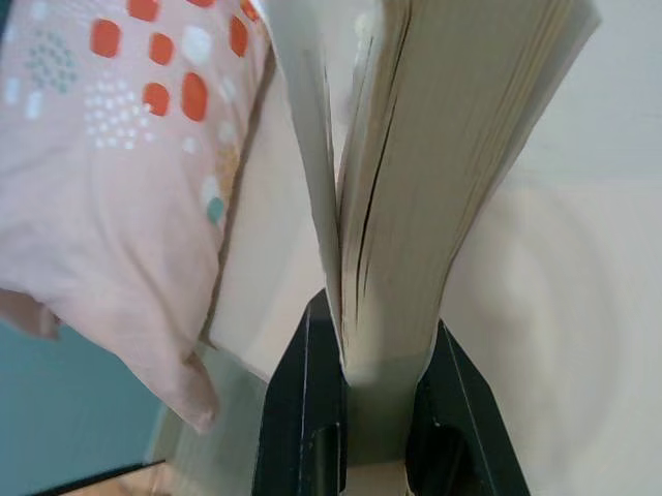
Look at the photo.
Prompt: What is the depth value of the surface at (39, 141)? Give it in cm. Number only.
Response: 34.2

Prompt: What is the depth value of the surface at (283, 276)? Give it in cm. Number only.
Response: 35.9

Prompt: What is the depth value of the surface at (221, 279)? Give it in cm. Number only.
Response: 40.3

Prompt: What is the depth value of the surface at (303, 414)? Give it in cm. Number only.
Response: 6.3

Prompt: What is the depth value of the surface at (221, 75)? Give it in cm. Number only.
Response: 34.9

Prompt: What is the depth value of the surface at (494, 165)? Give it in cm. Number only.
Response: 6.0

